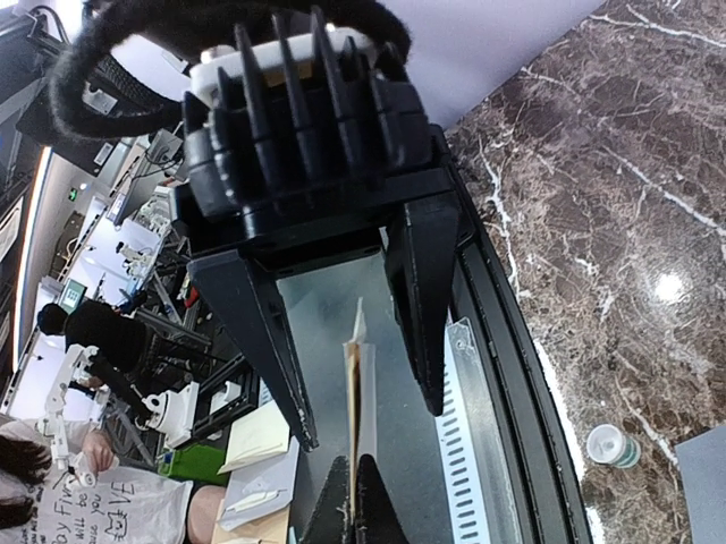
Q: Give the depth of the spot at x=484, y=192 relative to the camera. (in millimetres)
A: 492 millimetres
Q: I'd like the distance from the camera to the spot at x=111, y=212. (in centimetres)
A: 360.4 centimetres
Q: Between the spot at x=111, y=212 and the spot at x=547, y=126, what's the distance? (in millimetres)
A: 4273 millimetres
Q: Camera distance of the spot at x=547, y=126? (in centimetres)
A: 45.1 centimetres
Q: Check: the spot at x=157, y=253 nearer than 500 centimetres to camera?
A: yes
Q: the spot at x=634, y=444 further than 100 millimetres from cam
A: yes
